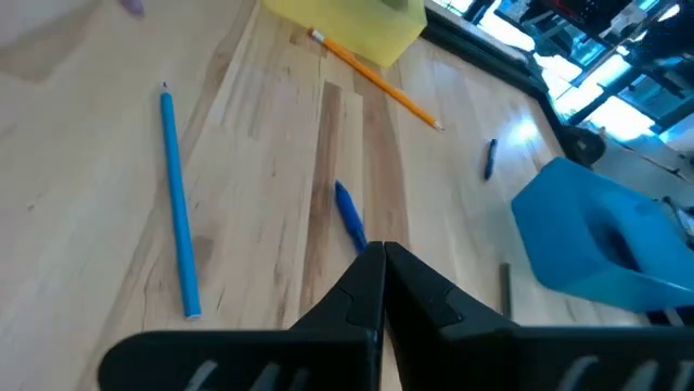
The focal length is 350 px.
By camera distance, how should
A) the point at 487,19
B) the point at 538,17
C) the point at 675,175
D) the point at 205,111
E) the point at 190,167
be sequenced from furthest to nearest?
1. the point at 675,175
2. the point at 487,19
3. the point at 538,17
4. the point at 205,111
5. the point at 190,167

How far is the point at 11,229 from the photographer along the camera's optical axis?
16.6cm

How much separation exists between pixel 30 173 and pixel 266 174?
0.129 m

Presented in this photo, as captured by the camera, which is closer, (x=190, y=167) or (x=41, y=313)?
(x=41, y=313)

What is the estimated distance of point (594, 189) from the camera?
0.397 metres

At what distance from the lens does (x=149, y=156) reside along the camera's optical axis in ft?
0.723

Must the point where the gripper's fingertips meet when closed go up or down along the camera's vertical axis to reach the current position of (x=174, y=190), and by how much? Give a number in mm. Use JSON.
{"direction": "up", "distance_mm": 22}

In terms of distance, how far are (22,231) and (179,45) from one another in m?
0.188

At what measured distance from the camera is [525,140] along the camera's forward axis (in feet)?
1.667

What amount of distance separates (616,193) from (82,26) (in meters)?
0.543

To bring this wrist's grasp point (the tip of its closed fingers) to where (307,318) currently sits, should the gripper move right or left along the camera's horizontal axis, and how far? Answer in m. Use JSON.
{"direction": "left", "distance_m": 0.019}

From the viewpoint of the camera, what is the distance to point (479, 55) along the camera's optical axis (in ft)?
1.890

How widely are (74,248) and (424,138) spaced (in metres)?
0.314

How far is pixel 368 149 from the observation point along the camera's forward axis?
0.328m

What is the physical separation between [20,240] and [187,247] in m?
0.072

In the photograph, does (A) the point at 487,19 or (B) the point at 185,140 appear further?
(A) the point at 487,19

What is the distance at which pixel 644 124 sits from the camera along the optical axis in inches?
150.89

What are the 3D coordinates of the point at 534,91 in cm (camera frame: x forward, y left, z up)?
(62.7, -32.3, 18.7)

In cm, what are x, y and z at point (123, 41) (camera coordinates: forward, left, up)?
(26.3, 17.5, 11.6)

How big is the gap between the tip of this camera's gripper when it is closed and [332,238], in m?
0.145

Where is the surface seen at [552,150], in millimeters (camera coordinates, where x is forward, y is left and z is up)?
(536, -304, 70)

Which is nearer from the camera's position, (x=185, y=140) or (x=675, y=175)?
(x=185, y=140)

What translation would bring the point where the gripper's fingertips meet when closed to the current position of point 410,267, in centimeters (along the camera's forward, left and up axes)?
(-2.4, -0.3, 0.1)

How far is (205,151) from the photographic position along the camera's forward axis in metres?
0.242

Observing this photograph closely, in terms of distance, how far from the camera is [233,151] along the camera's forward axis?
0.833 feet

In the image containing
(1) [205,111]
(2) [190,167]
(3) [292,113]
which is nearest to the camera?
(2) [190,167]

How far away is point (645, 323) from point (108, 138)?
0.528 m
